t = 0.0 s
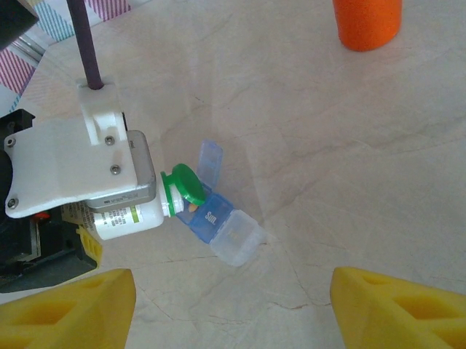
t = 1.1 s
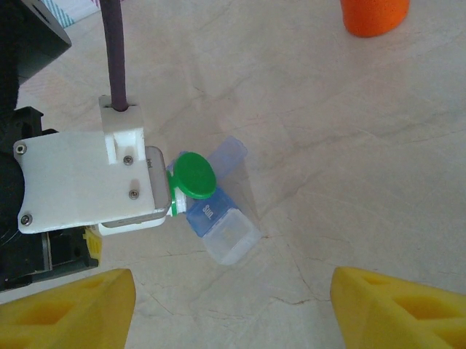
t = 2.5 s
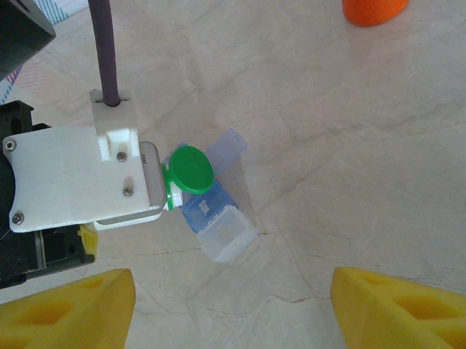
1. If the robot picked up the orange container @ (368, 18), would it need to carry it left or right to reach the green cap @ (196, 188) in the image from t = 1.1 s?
left
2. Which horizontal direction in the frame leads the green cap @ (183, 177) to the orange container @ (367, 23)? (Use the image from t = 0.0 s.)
right
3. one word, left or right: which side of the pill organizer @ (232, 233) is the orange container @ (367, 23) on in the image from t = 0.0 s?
right
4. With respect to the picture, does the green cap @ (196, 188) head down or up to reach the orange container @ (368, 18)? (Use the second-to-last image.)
up
